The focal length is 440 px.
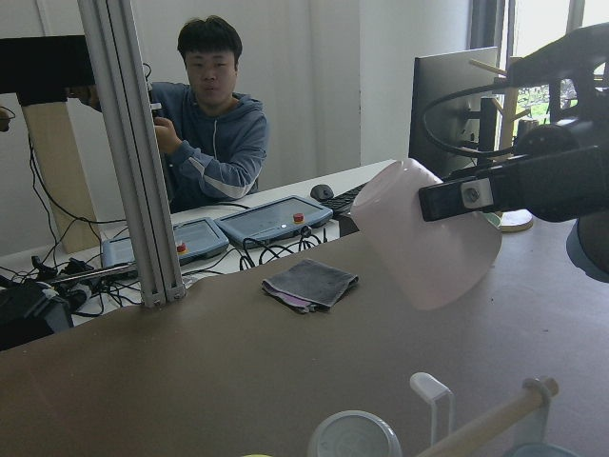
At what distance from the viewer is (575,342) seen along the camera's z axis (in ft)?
1.940

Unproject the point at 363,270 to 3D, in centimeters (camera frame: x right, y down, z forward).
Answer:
(10.6, 7.3, 80.9)

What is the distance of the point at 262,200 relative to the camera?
1467 millimetres

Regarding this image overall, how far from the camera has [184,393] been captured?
545mm

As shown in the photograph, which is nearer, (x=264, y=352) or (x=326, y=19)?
(x=264, y=352)

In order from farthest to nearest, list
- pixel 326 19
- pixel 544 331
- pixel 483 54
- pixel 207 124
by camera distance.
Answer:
pixel 326 19 → pixel 207 124 → pixel 483 54 → pixel 544 331

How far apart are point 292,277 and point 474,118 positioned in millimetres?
739

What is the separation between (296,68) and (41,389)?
7.835 feet

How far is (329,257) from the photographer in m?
0.865

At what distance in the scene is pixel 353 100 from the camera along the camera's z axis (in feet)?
7.925

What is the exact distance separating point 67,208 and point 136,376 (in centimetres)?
74.9

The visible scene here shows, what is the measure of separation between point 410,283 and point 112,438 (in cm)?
38.6

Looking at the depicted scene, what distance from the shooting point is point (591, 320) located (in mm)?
633

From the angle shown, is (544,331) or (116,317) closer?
(544,331)

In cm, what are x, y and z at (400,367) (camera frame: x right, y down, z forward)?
(12.2, 17.4, 56.8)

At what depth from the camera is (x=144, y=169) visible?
0.651 metres

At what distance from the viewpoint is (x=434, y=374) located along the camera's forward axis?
1.809 feet

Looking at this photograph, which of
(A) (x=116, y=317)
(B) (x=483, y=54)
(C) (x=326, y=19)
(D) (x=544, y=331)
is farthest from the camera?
(C) (x=326, y=19)

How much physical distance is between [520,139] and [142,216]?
529mm

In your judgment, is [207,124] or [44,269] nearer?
[44,269]

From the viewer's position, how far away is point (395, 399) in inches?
20.35

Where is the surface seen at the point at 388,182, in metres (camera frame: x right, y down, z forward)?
(0.056, -0.033, 0.299)

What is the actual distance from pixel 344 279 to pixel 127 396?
1.239 feet
